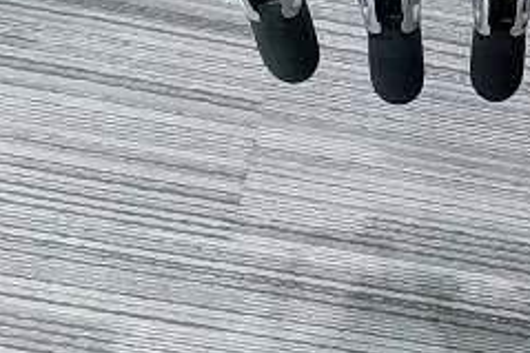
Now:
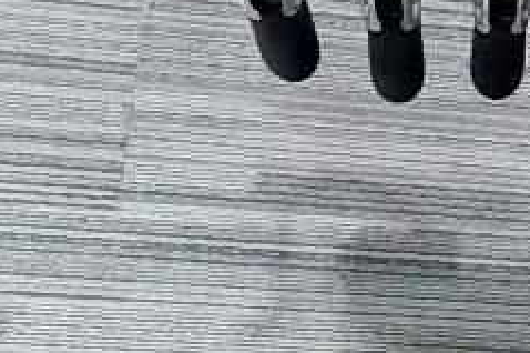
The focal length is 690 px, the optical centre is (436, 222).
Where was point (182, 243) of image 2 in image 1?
[289, 279]
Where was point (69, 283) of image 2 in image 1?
[177, 309]
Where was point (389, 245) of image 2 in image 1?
[491, 301]
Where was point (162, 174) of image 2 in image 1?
[277, 209]
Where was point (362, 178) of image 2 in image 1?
[469, 231]
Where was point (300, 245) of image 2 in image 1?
[402, 292]
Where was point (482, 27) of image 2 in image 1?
on the gripper
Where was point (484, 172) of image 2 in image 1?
out of view
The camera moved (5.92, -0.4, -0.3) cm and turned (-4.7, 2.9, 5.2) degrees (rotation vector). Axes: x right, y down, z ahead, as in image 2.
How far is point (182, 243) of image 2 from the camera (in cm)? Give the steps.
Same point in image 1: (289, 279)
Lens distortion: small
Without the rotation = (289, 279) rotated by (4.7, -2.9, -5.2) degrees = (256, 237)
Parallax in x = 256 - 182 = 74 px
Pixels from centre = 256 - 436 = -180 px
Depth = (focal length * move right - pixels from centre * move ahead) / parallax = (690 * 5.92 - (-180) * (-0.3)) / 74 = (4084.8 - 54) / 74 = 4030.8 / 74 = 54.5 cm
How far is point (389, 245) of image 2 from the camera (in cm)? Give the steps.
Same point in image 1: (491, 301)
Lens distortion: small
Without the rotation = (491, 301) rotated by (4.7, -2.9, -5.2) degrees = (460, 240)
Parallax in x = 460 - 389 = 71 px
Pixels from centre = 460 - 436 = 24 px
Depth = (focal length * move right - pixels from centre * move ahead) / parallax = (690 * 5.92 - 24 * (-0.3)) / 71 = (4084.8 - (-7.2)) / 71 = 4092 / 71 = 57.6 cm
